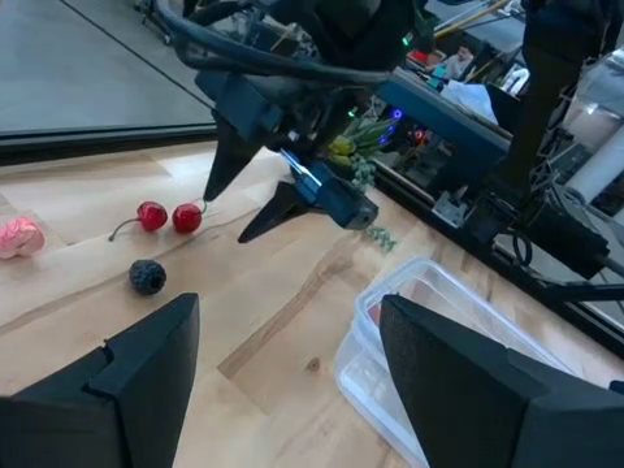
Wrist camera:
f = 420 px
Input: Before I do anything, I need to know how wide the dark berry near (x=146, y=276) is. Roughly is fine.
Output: 1 inch.
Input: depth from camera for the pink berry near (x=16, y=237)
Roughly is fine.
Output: 10 inches.
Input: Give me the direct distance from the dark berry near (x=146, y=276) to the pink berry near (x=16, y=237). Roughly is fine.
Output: 3 inches.
